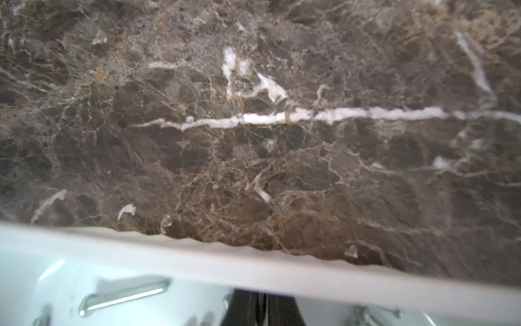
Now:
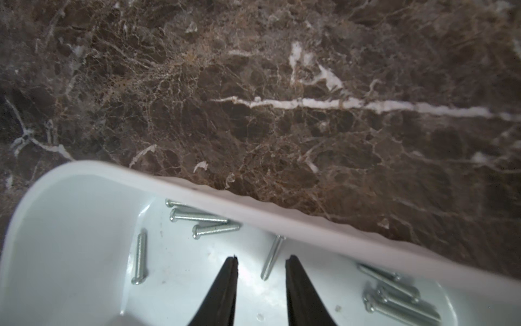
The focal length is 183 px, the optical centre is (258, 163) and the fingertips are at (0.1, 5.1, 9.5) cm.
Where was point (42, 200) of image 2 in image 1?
out of view
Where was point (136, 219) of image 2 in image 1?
[31, 295]
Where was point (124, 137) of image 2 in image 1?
[20, 184]
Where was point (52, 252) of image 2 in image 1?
out of view
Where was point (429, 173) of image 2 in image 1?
[393, 186]
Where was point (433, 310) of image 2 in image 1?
out of view
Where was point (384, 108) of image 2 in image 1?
[335, 117]
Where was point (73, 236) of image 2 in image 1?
out of view
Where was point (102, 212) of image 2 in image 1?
out of view
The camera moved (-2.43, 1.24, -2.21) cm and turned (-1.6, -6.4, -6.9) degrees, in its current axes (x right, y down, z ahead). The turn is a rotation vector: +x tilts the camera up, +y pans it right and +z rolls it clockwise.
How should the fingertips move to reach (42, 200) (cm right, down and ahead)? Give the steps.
Match in image 1: out of view, so can't triangulate
Depth ≈ 8.4 cm
Right of the camera = (x − centre x) × depth ÷ focal length = (42 − 258) × 8.4 ÷ 183 = -9.9 cm
Down from the camera = (y − centre y) × depth ÷ focal length = (200 − 163) × 8.4 ÷ 183 = 1.7 cm
Offset = (right, down, depth) − fingertips = (-9.9, 1.7, 8.4) − (0.1, 5.1, 9.5) = (-10.0, -3.4, -1.1) cm
Is that point where the fingertips would close? no
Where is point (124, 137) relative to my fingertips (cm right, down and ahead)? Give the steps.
Match in image 1: (20, 184)
Lens distortion: small
Without the rotation = (20, 184) rotated by (1.6, 6.4, 6.9) degrees = (68, 153)
Disparity in x = 68 − 124 = -56 px
Pixels from centre = 68 − 258 = -190 px
Depth = (focal length × move right − pixels from centre × move ahead) ÷ disparity = (183 × (-2.43) − (-190) × (-2.21)) ÷ (-56) = (-444.69 − 419.9) ÷ (-56) = -864.59 ÷ (-56) = 15.4 cm
Right of the camera = (x − centre x) × depth ÷ focal length = (124 − 258) × 15.4 ÷ 183 = -11.3 cm
Down from the camera = (y − centre y) × depth ÷ focal length = (137 − 163) × 15.4 ÷ 183 = -2.2 cm
Offset = (right, down, depth) − fingertips = (-11.3, -2.2, 15.4) − (0.1, 5.1, 9.5) = (-11.4, -7.3, 5.9) cm
Is that point where the fingertips would close? no
